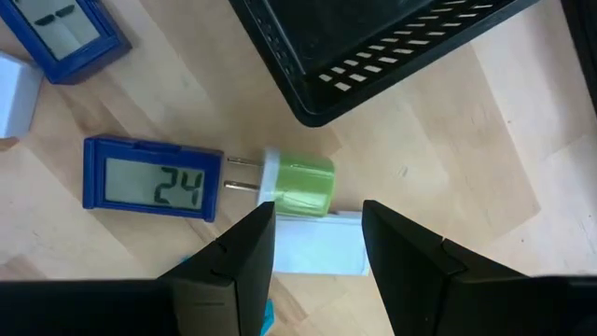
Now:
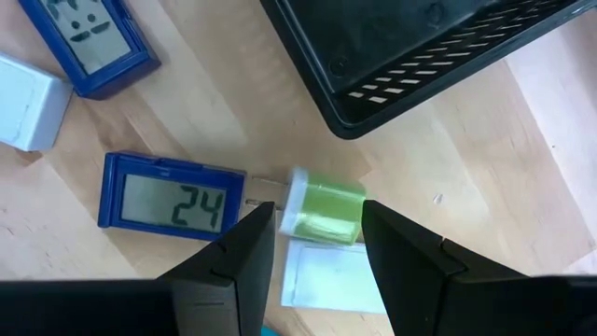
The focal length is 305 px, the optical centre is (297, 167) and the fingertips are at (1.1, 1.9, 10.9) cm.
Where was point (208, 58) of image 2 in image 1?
[179, 40]
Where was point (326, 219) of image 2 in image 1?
[299, 194]
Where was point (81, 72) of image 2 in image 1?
[50, 57]
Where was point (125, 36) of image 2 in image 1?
[92, 20]
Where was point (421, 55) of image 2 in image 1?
[387, 38]
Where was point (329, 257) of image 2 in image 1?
[303, 227]
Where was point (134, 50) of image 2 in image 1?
[103, 35]
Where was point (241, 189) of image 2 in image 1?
[218, 168]
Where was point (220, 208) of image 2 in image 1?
[200, 187]
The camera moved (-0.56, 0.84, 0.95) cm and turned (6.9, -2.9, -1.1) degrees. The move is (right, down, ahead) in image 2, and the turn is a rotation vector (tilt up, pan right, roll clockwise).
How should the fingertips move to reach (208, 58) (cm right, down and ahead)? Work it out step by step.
Match in image 1: (179, 40)
Lens distortion: small
Corrected for the turn = (179, 40) rotated by (-6.9, 2.9, 1.1) degrees = (203, 81)
Disparity in y = 81 - 58 = 23 px
Pixels from centre = 81 - 167 = -86 px
Depth = (focal length × move down - pixels from centre × move ahead) / disparity = (305 × 0.84 - (-86) × 0.95) / 23 = (256.2 - (-81.7)) / 23 = 337.9 / 23 = 14.7 cm
Right of the camera = (x - centre x) × depth / focal length = (208 - 297) × 14.7 / 305 = -4.3 cm
Down from the camera = (y - centre y) × depth / focal length = (58 - 167) × 14.7 / 305 = -5.3 cm
Offset = (right, down, depth) - fingertips = (-4.3, -5.3, 14.7) - (1.1, 1.9, 10.9) = (-5.4, -7.2, 3.8) cm
Is that point where the fingertips would close? no
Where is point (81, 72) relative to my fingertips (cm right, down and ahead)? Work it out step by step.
Match in image 1: (50, 57)
Lens distortion: small
Corrected for the turn = (50, 57) rotated by (-6.9, 2.9, 1.1) degrees = (84, 96)
Disparity in y = 96 - 72 = 24 px
Pixels from centre = 96 - 167 = -71 px
Depth = (focal length × move down - pixels from centre × move ahead) / disparity = (305 × 0.84 - (-71) × 0.95) / 24 = (256.2 - (-67.45)) / 24 = 323.65 / 24 = 13.5 cm
Right of the camera ≈ -9.7 cm
Down from the camera ≈ -4.3 cm
Offset = (right, down, depth) - fingertips = (-9.7, -4.3, 13.5) - (1.1, 1.9, 10.9) = (-10.8, -6.2, 2.6) cm
Is that point where the fingertips would close? no
